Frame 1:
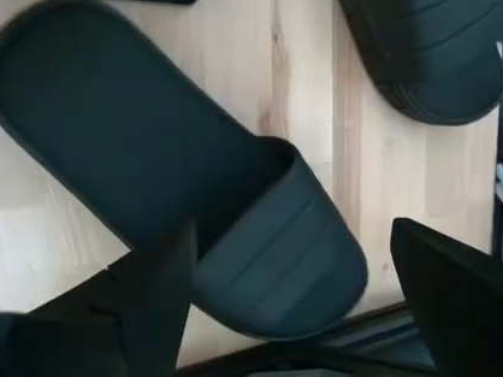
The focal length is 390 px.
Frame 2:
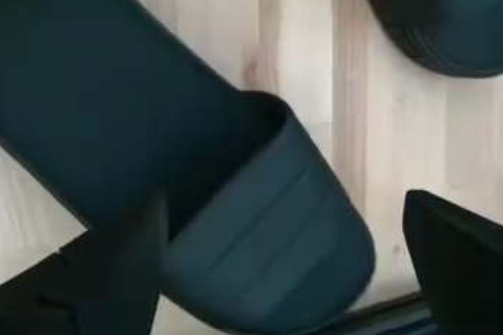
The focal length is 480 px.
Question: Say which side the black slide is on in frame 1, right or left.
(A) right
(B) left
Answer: (B) left

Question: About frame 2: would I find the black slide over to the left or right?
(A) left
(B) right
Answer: (A) left

